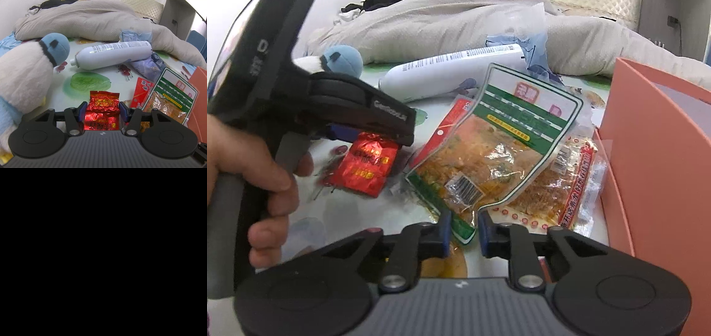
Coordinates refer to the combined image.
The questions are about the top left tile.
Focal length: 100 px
width of the white can at pixel (113,55)?
Answer: Roughly 0.056 m.
how far is it the fruit-print bed sheet at pixel (89,81) to the grey quilt at pixel (84,21)
Answer: My estimate is 0.259 m.
